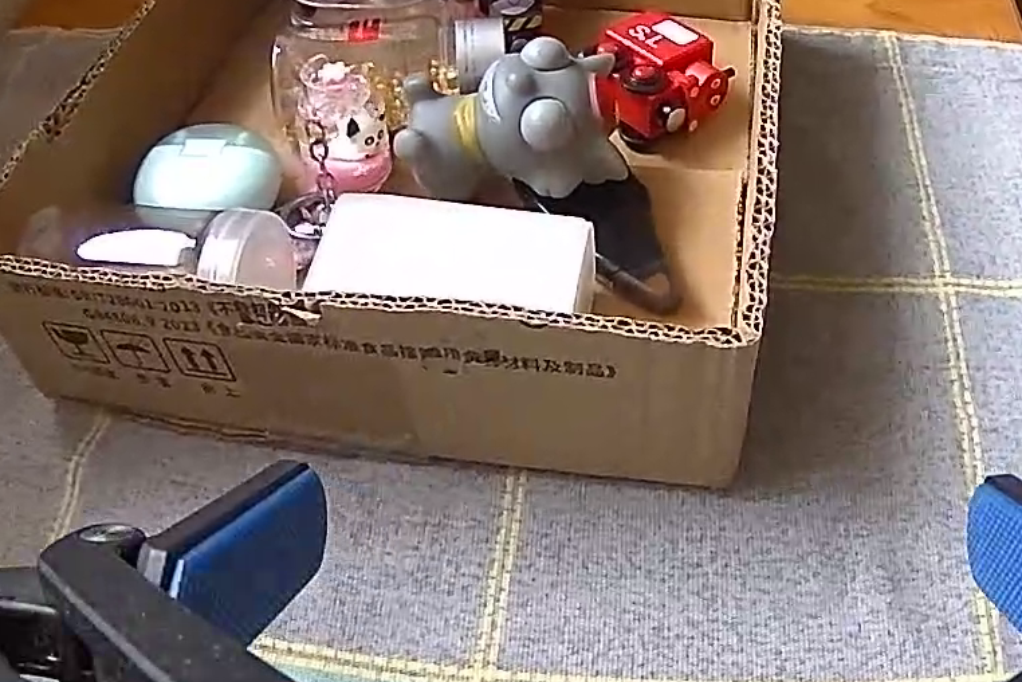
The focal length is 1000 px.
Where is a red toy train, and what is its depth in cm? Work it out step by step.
Position in the image: (665, 85)
Endpoints: (606, 29), (701, 124)
Size in the image = sqrt((701 - 606)^2 + (124 - 29)^2) = 134 px
True size: about 5.4 cm
Depth = focal length * true size / size in the image = 1000 * 5.4 / 134 = 40.3 cm
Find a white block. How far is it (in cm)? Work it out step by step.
Position in the image: (427, 249)
Endpoints: (320, 241), (593, 262)
Size in the image = sqrt((593 - 320)^2 + (262 - 241)^2) = 274 px
True size: about 8.6 cm
Depth = focal length * true size / size in the image = 1000 * 8.6 / 274 = 31.4 cm
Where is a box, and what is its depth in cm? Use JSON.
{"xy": [613, 388], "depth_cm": 26.5}
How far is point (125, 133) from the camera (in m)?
0.354
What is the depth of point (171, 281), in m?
0.256
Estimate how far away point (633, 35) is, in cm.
39.4
